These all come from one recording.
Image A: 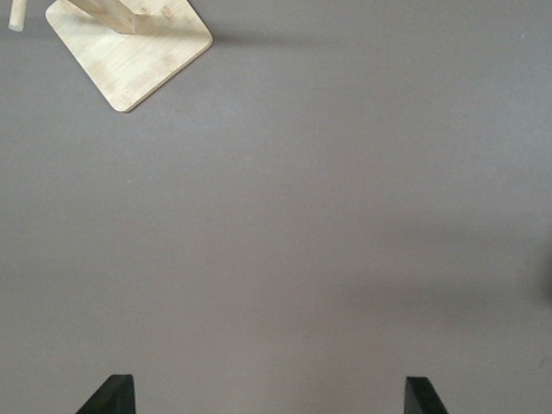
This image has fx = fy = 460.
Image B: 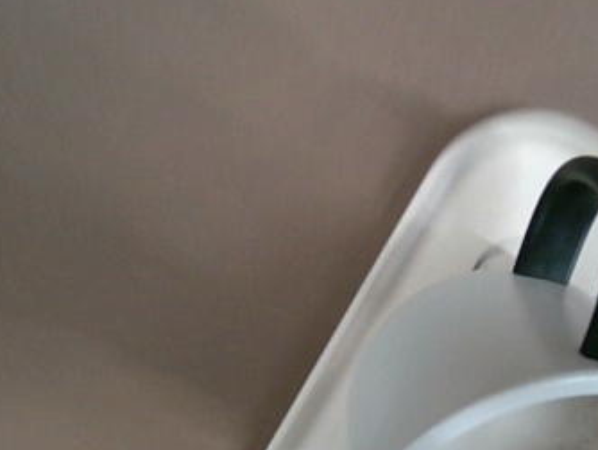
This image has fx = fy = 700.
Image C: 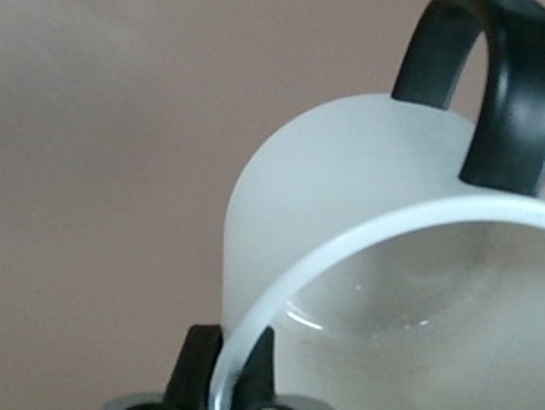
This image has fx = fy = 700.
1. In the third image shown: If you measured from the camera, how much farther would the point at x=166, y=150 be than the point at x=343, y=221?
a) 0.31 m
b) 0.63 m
a
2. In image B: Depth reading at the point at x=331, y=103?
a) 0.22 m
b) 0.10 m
a
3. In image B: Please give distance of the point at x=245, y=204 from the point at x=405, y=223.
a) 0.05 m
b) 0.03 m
a
